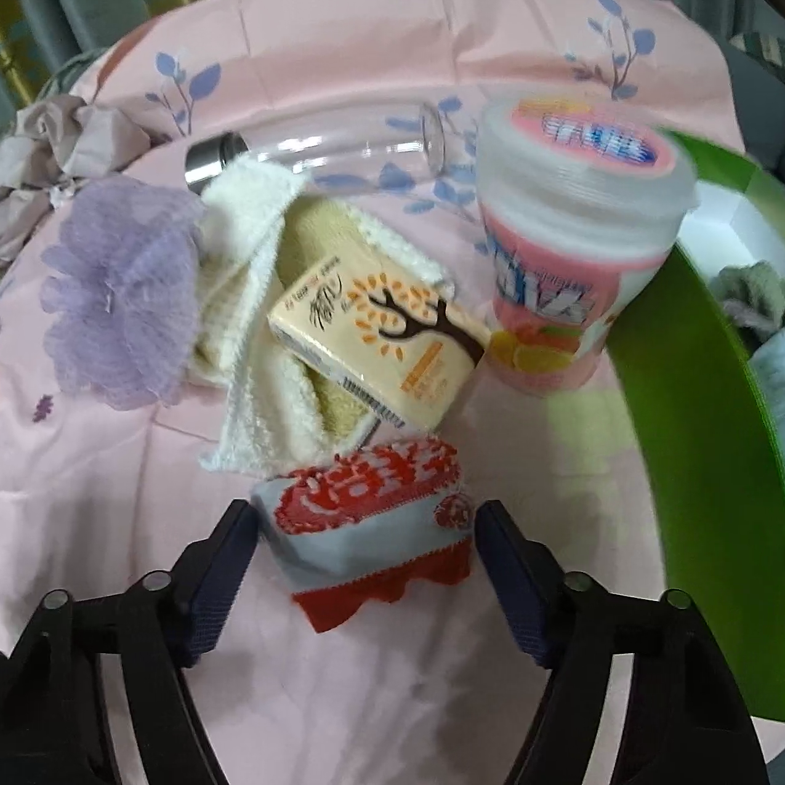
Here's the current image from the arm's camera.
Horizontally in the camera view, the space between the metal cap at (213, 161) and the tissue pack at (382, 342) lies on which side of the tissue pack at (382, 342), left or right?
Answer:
left
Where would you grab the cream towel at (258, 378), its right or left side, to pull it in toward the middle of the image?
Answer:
right
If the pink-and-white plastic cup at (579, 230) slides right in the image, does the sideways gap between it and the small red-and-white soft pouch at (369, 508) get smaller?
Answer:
no
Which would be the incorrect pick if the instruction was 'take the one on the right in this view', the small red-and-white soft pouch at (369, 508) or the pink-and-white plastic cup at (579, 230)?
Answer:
the small red-and-white soft pouch
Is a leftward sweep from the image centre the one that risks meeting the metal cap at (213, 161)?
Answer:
yes
